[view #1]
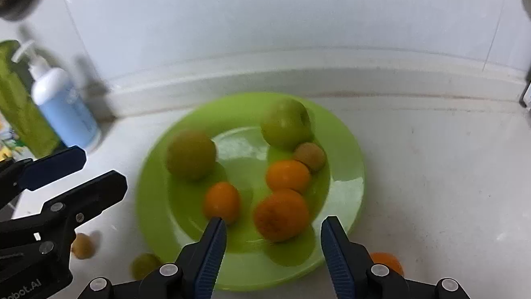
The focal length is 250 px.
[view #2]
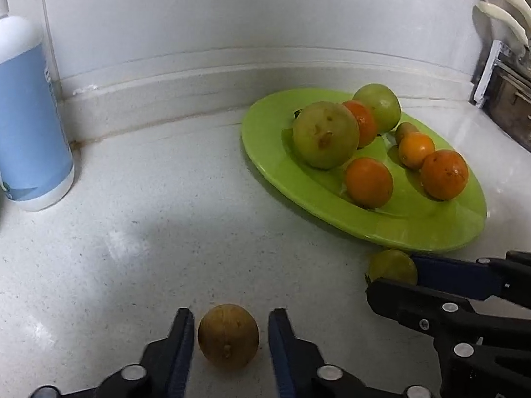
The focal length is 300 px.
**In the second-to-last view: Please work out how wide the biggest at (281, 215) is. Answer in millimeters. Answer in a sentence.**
To fit around the biggest at (281, 215), the fingers should spread 40mm.

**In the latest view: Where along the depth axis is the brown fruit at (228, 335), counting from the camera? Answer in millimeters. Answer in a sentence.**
The distance between the lens and the brown fruit at (228, 335) is 113mm.

